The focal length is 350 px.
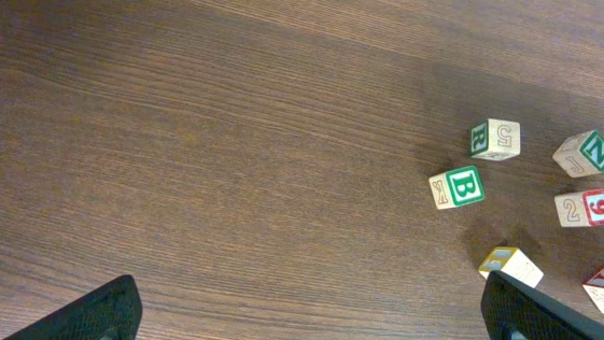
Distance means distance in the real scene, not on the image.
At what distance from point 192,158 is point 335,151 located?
12.6 centimetres

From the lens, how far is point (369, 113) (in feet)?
1.073

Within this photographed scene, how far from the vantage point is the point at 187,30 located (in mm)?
326

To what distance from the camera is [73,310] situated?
2.86 inches

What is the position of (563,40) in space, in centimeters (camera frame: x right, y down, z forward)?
(28.2, -14.0, 36.3)

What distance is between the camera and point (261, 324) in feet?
0.933

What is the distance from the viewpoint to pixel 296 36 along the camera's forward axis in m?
0.335

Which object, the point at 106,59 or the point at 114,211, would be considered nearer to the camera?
the point at 114,211

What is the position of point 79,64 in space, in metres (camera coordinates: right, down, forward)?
(-0.195, -0.093, 0.311)

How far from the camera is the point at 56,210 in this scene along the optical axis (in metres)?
0.287

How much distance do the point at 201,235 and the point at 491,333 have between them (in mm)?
243

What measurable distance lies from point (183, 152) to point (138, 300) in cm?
22.1

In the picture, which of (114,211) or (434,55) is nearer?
(114,211)

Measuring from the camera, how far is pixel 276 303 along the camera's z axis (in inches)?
11.35

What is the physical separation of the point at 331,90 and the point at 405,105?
7.3 centimetres

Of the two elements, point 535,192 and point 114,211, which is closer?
point 114,211

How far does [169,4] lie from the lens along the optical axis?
32.9 cm

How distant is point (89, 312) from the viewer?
7.6cm

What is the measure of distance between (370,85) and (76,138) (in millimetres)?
263

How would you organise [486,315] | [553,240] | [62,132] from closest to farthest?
1. [486,315]
2. [62,132]
3. [553,240]

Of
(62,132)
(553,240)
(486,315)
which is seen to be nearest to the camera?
(486,315)

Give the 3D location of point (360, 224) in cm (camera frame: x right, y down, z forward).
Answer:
(5.1, 4.8, 30.7)

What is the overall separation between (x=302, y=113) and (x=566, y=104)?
0.276 metres
